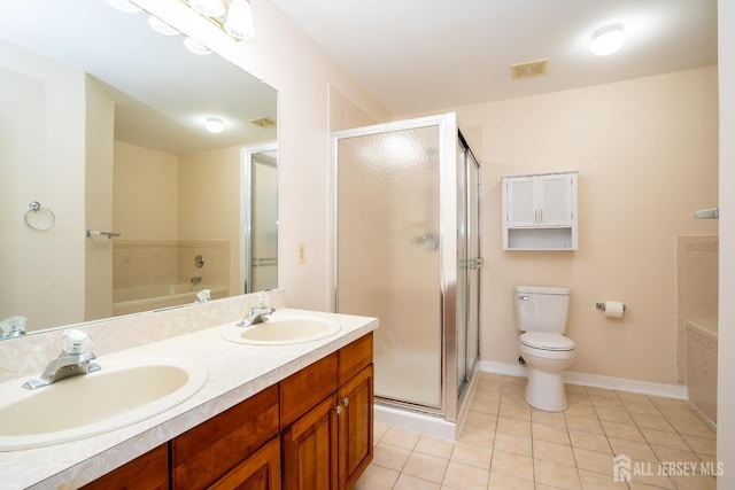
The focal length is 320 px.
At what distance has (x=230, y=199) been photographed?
1.54 metres

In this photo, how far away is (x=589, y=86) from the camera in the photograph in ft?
8.53

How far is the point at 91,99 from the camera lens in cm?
104

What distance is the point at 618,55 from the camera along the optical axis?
7.19ft

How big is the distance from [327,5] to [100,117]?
4.30ft

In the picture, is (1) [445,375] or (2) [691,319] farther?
(2) [691,319]

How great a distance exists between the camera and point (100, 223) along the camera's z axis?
105 cm

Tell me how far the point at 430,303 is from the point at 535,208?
131cm

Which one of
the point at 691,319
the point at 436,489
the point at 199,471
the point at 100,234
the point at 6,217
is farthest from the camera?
the point at 691,319

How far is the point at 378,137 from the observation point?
2145 mm

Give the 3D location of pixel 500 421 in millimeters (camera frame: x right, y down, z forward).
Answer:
(869, 1159, 2111)

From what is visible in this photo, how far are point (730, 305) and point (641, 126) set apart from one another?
2.08 metres

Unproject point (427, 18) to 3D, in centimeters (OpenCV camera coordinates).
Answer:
(35, -130, 185)

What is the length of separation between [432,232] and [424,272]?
258 mm

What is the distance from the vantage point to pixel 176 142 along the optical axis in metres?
1.31

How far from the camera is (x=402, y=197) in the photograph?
6.84 feet

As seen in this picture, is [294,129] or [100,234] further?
[294,129]

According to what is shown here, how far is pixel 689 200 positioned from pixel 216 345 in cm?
322

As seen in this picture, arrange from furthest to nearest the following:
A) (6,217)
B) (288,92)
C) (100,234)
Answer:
(288,92), (100,234), (6,217)

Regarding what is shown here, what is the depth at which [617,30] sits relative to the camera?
6.21 feet

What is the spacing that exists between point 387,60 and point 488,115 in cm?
115

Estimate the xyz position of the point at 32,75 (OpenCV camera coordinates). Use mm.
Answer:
(-945, -480, 910)

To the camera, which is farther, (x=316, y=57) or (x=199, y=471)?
(x=316, y=57)
